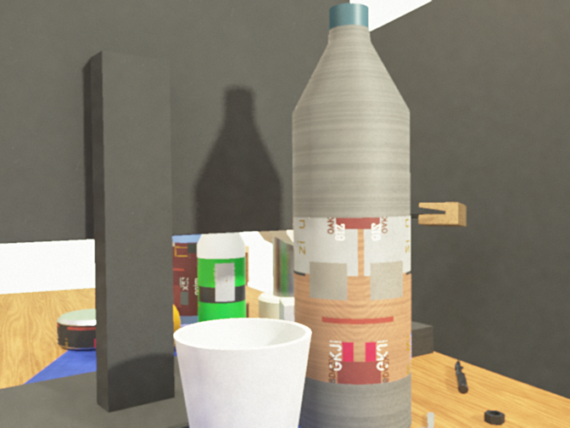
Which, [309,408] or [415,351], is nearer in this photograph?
[309,408]

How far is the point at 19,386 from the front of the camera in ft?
1.61

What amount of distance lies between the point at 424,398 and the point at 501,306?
0.55m

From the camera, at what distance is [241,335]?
404mm

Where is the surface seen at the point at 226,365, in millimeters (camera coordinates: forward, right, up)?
(324, -33, -85)

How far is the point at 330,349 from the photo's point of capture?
404mm

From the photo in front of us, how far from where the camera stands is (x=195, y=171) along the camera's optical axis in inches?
19.78

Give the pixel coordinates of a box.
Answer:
(447, 219)

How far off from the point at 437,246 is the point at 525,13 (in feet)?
1.44

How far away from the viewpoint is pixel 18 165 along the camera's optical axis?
16.29 inches

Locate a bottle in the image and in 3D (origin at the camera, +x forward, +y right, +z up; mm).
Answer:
[353, 234], at (397, 47, -14)

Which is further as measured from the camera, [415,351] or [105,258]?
[415,351]

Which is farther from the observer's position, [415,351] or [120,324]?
[415,351]

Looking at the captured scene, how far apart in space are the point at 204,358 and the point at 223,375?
0.047ft

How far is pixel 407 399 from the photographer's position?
0.42 meters

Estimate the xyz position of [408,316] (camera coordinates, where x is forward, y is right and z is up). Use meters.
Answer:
(0.422, 0.090, -0.074)

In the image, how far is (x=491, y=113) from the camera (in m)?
0.99

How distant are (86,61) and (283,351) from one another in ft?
0.90

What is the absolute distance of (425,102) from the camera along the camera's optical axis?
1.15 meters
